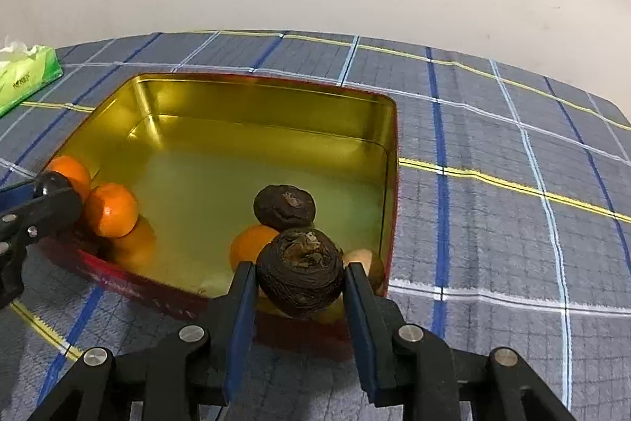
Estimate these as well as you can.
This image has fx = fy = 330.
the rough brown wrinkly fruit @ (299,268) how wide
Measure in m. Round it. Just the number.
0.03
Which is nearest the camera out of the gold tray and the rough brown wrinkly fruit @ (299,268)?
rough brown wrinkly fruit
